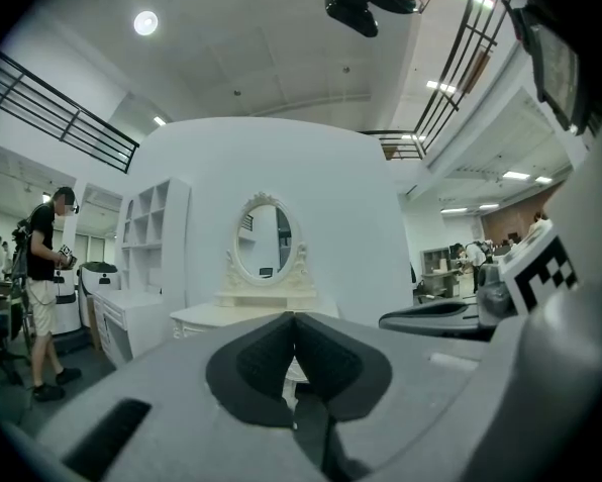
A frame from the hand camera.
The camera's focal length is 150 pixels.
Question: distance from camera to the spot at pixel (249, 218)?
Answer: Somewhere near 1.191 meters.

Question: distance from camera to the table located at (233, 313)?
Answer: Somewhere near 0.808 meters.

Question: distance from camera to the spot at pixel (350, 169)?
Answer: Somewhere near 1.119 meters.

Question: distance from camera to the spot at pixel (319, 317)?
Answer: Somewhere near 0.096 meters.

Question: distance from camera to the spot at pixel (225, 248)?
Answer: Somewhere near 1.171 meters.

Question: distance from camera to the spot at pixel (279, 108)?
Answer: Somewhere near 3.986 meters.

